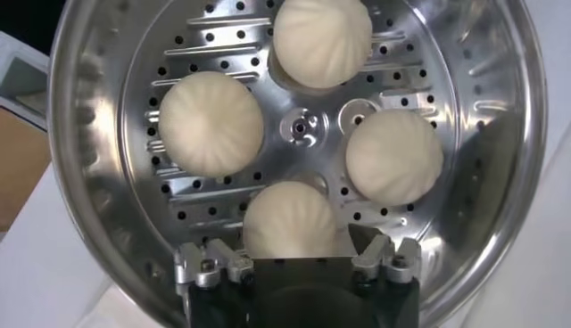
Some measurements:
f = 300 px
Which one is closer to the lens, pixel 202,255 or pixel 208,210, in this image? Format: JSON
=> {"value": "pixel 202,255"}
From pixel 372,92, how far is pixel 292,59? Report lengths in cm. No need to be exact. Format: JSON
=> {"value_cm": 8}
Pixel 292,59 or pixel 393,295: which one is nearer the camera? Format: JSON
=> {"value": "pixel 393,295"}
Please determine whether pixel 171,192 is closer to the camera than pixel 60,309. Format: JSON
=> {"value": true}
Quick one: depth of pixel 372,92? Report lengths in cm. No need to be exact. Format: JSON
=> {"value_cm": 25}
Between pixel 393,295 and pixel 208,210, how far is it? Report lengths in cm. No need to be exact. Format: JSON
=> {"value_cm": 16}
